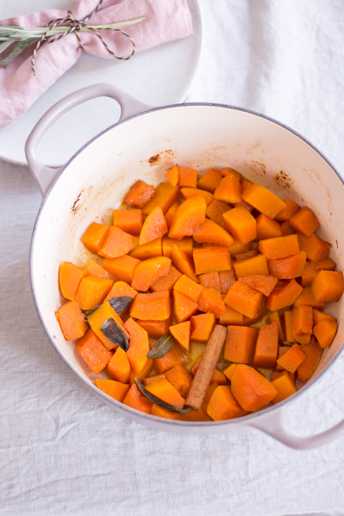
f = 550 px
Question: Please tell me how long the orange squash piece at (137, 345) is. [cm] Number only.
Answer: 4.6

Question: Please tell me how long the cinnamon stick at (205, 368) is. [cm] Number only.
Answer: 7.3

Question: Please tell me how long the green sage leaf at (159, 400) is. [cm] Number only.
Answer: 5.2

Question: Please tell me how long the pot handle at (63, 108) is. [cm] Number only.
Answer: 9.5

